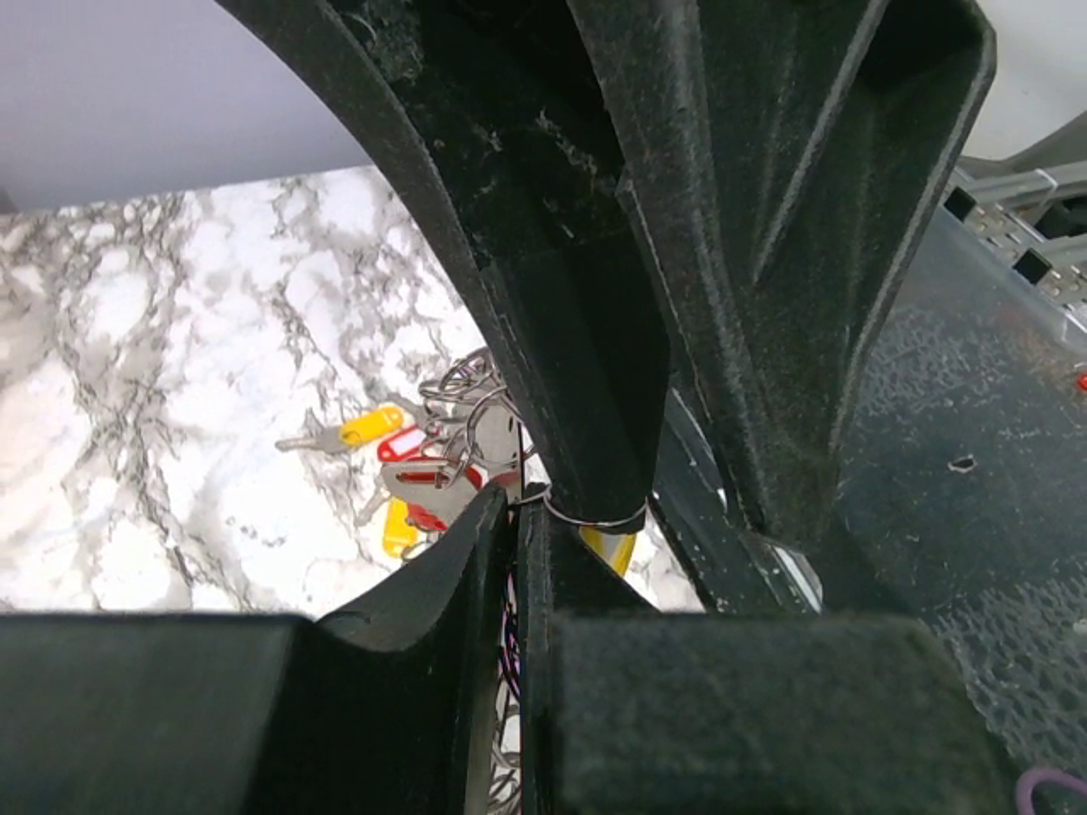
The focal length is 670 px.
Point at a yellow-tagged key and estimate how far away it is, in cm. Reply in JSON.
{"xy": [379, 423], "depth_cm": 49.6}
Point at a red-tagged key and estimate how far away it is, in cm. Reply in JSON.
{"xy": [410, 437], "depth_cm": 49.2}
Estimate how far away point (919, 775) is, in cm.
2.9
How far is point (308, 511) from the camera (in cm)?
44.8
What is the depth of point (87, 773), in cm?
2.9
